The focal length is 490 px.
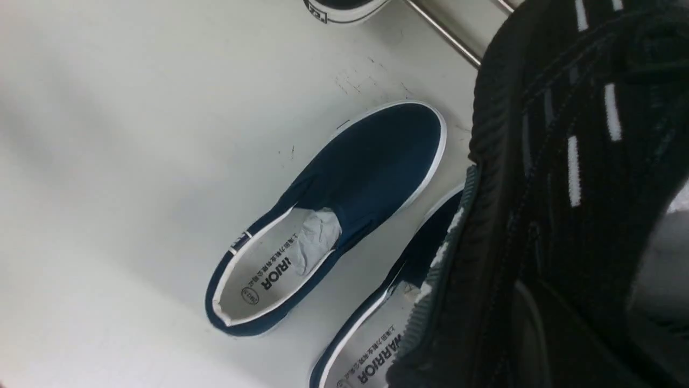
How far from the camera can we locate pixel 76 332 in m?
0.42

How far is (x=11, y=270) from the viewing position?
424mm

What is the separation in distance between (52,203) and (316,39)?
11.29 inches

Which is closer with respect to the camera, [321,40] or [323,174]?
[323,174]

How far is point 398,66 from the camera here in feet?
1.58

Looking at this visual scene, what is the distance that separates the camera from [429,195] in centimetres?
45.7

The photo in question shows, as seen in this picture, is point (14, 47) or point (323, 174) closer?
point (323, 174)

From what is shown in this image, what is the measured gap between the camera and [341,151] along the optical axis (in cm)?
41.1

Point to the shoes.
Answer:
(560, 215)

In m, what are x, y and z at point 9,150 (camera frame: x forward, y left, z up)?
(0.445, 0.305, 0.043)

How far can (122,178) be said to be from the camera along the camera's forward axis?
0.45 metres

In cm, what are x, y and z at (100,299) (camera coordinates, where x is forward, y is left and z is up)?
(42.4, 21.1, -8.8)

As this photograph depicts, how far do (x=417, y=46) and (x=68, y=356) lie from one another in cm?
42.3

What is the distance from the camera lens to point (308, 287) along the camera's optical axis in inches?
14.93

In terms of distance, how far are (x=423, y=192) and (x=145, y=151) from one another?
0.26 m

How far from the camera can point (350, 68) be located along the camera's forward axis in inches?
18.81

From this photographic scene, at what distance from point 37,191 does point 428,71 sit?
0.38 m
